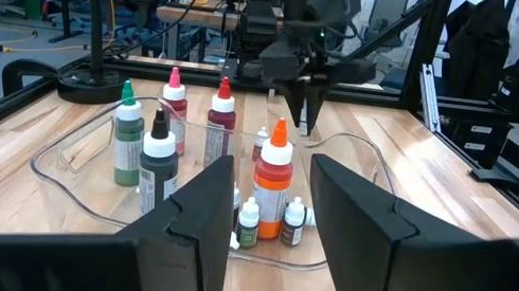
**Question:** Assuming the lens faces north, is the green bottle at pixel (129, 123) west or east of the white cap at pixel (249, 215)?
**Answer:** west

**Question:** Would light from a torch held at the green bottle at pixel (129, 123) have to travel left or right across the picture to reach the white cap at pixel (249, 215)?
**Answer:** right

